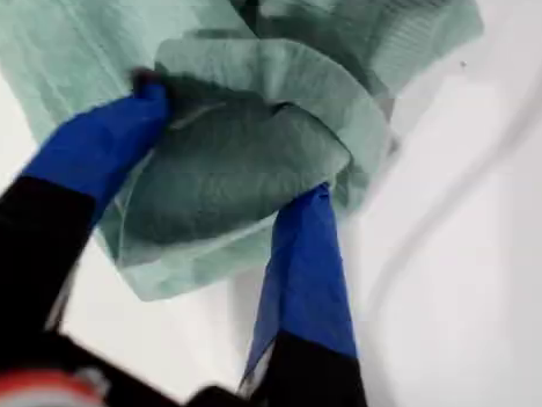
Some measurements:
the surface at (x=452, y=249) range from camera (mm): 213
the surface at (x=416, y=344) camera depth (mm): 227
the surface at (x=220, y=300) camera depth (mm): 250
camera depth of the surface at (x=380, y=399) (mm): 241
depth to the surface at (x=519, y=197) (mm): 200
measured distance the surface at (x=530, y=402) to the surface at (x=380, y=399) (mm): 59
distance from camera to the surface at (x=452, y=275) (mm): 216
